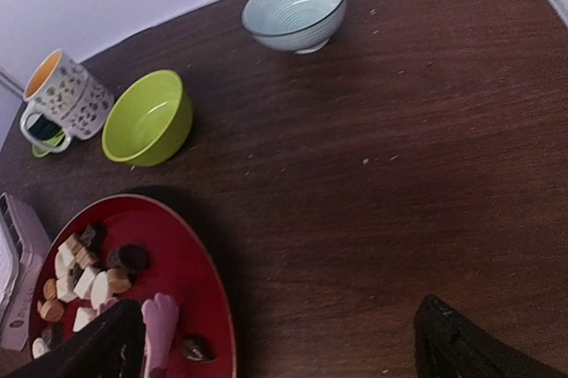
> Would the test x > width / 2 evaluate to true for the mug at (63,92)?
no
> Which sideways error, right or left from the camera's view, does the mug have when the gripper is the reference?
left
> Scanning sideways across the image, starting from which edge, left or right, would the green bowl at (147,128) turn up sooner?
left
